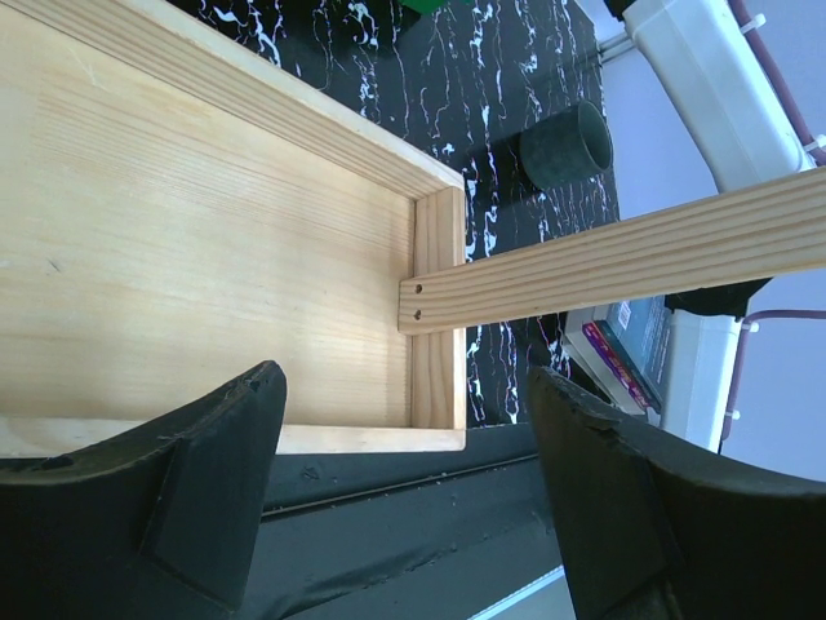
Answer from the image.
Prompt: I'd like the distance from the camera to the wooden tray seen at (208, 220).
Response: about 0.32 m

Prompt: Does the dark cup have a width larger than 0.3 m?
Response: no

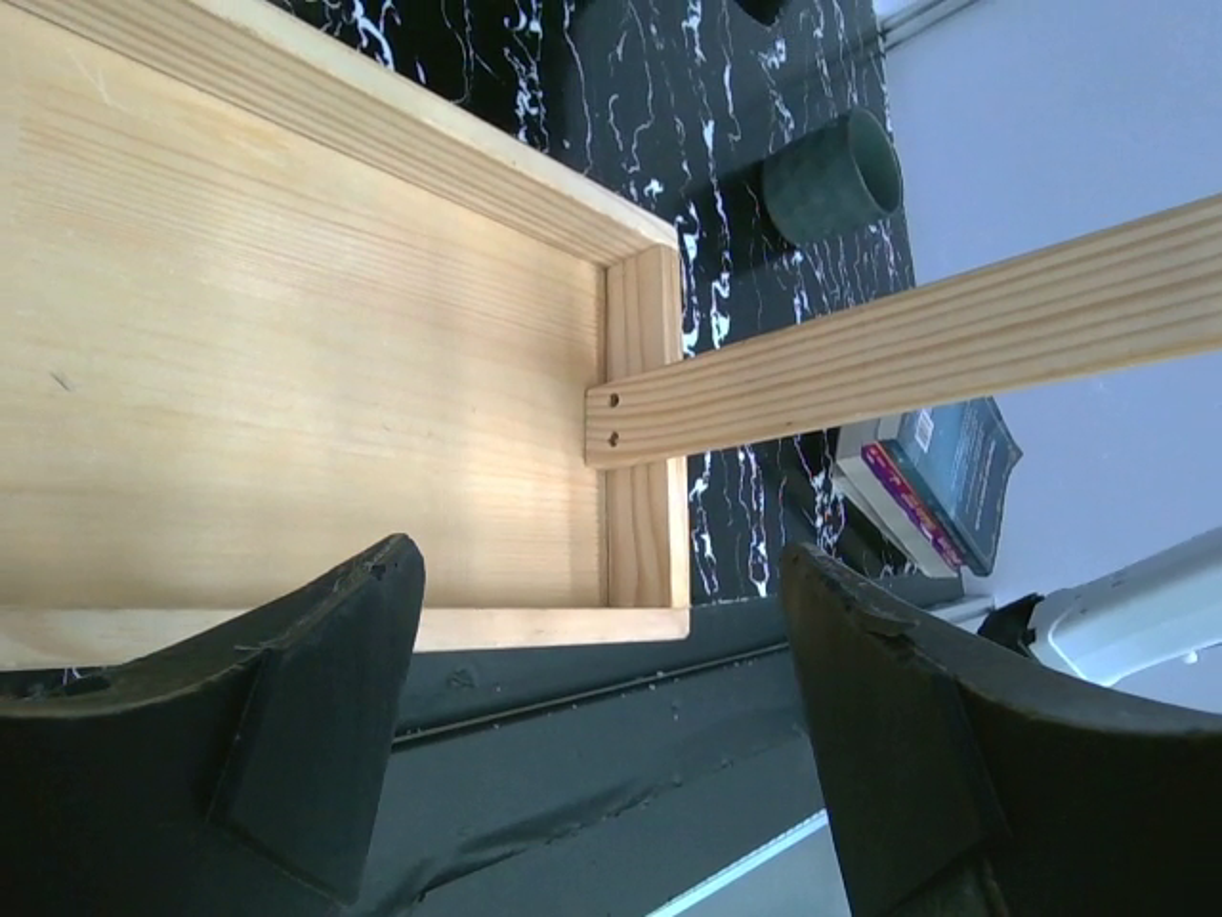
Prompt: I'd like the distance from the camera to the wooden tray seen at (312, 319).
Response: about 0.32 m

